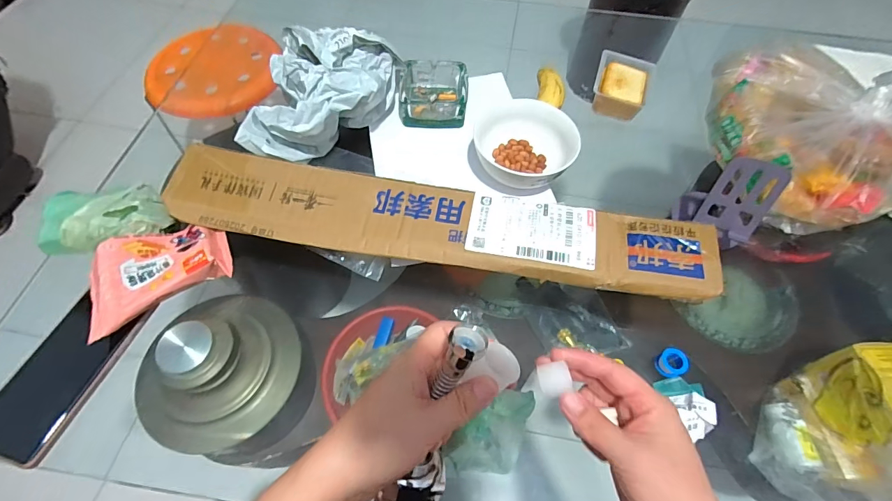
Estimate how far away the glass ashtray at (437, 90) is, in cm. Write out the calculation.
Edge pixels: (398, 93), (468, 93)
Real size ≈ 9.7 cm
Apparent size = 468 − 398 = 70 px
Focal length ≈ 410 px
Depth = focal length × real size / apparent size = 410 × 9.7 / 70 = 56.8 cm
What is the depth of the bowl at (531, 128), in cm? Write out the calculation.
Edge pixels: (473, 143), (581, 143)
Real size ≈ 13.2 cm
Apparent size = 581 − 473 = 108 px
Depth = focal length × real size / apparent size = 410 × 13.2 / 108 = 50.1 cm
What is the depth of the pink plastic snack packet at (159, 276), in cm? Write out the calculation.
Edge pixels: (90, 297), (225, 232)
Real size ≈ 14.8 cm
Apparent size = √((225 − 90)² + (297 − 232)²) = 150 px
Depth = focal length × real size / apparent size = 410 × 14.8 / 150 = 40.5 cm
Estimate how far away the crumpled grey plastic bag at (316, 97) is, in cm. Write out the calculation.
Edge pixels: (248, 112), (390, 111)
Real size ≈ 17.2 cm
Apparent size = √((390 − 248)² + (112 − 111)²) = 142 px
Depth = focal length × real size / apparent size = 410 × 17.2 / 142 = 49.7 cm
